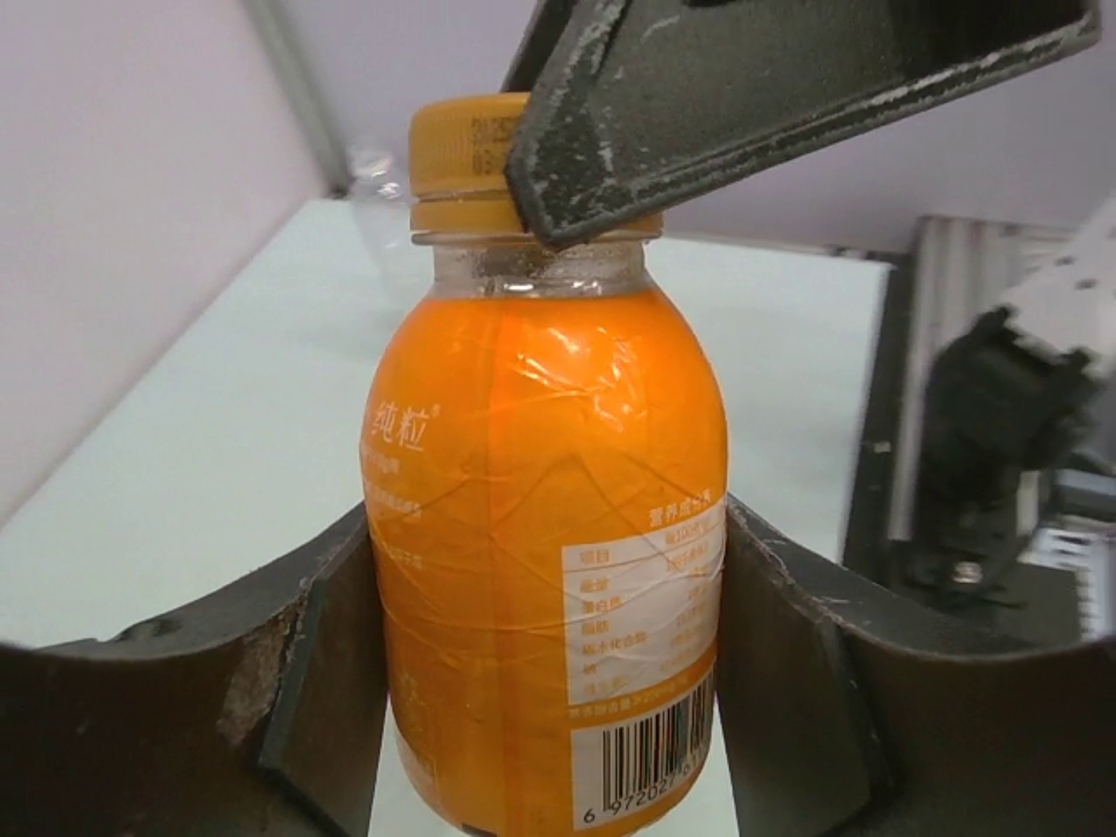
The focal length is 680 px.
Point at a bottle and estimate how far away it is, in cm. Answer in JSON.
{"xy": [544, 440], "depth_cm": 9.2}
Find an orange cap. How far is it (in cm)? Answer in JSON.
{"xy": [459, 135], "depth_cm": 9.3}
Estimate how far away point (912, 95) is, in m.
0.092
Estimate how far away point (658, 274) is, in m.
0.698
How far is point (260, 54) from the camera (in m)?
0.783
